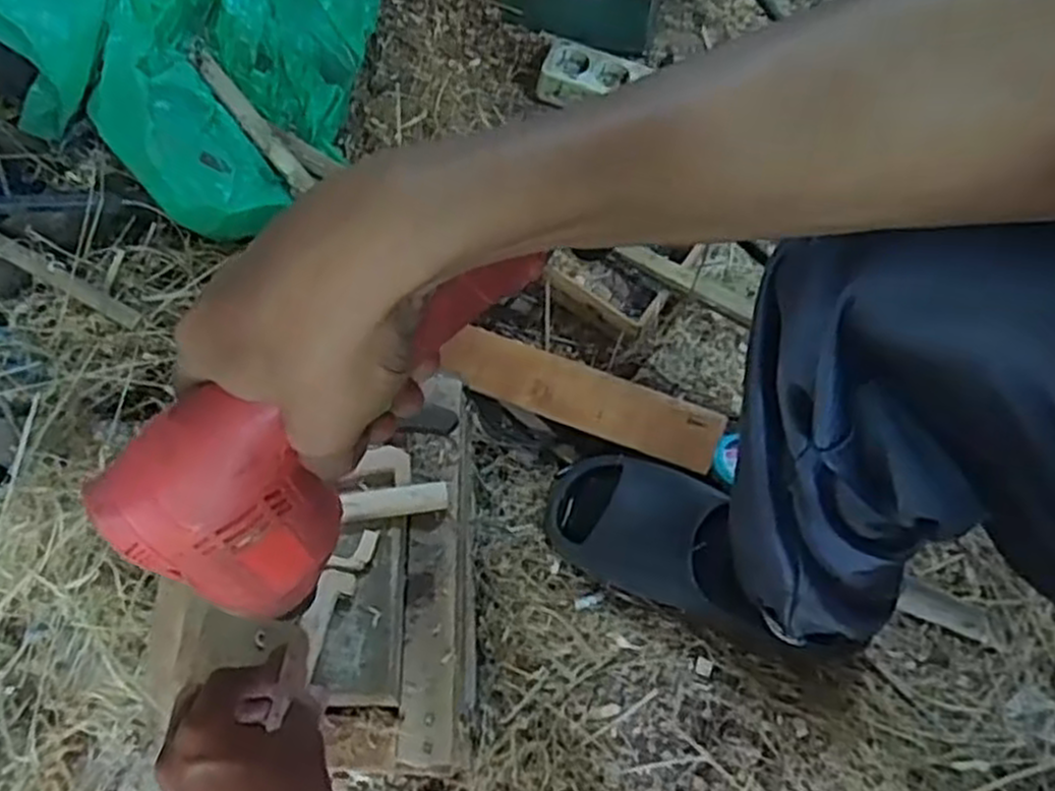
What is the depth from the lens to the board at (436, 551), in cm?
52.9
